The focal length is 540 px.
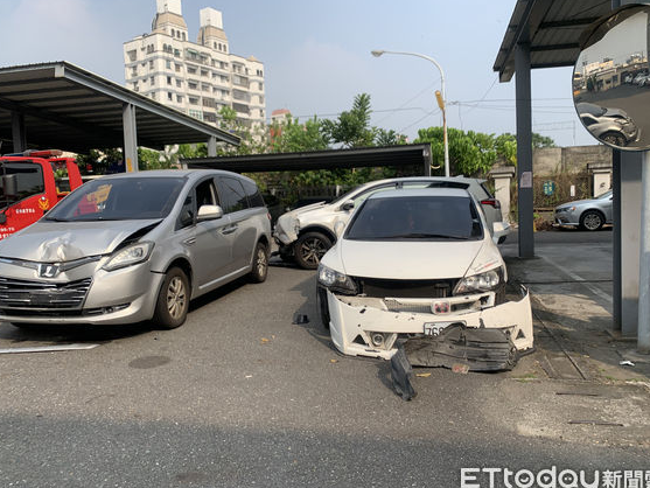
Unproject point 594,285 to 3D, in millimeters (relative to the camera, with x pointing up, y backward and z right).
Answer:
(-592, -7686, 3856)

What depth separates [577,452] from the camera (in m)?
3.07

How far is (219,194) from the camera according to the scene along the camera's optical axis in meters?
7.54

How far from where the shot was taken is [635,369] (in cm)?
438

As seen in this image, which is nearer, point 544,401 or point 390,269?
point 544,401

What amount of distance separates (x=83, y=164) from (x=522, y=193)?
26.8 m

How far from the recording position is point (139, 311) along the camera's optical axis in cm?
538

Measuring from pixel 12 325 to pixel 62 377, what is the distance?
7.38ft

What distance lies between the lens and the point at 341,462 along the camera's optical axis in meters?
2.99

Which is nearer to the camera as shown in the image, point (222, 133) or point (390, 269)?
point (390, 269)

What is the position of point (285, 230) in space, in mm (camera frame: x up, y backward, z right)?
(258, -10293, -762)

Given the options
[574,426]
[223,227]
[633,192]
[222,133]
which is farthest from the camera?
[222,133]

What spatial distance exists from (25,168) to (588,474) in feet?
32.8

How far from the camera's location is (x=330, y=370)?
450 centimetres

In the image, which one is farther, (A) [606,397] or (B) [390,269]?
(B) [390,269]

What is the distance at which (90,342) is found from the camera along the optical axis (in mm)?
5490

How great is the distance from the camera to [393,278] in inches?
175

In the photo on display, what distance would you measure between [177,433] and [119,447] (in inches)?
13.7

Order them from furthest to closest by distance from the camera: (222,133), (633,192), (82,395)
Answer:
(222,133) > (633,192) > (82,395)

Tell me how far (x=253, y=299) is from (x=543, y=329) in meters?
3.84

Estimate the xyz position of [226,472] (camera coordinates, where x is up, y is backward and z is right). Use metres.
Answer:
(-1.24, -2.92, -0.53)

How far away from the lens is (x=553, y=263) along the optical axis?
990 cm

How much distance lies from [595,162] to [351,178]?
10810mm
